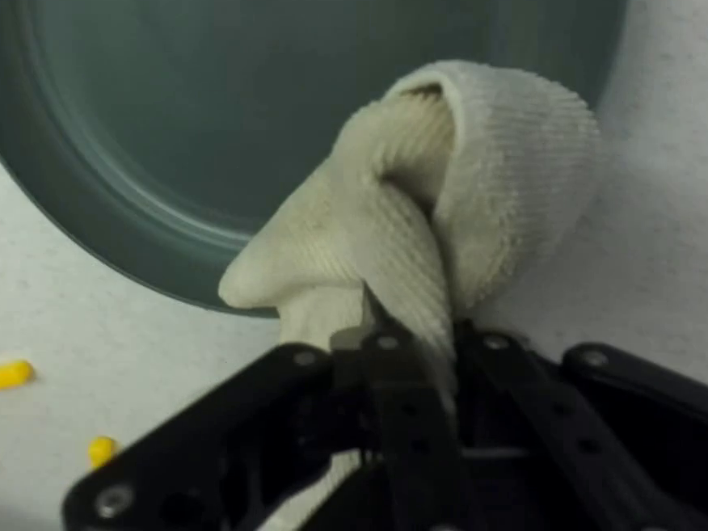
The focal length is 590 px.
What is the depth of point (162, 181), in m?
0.280
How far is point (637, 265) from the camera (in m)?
0.255
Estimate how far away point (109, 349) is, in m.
0.346
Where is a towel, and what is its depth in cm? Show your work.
Pixel: (514, 184)
Opposite edges: (333, 147), (508, 279)
Apparent span = √((508 − 333)² + (279 − 147)²) = 219 px
True span ≈ 5.5 cm
Depth = focal length × true span ÷ apparent span = 590 × 5.5 ÷ 219 = 14.8 cm
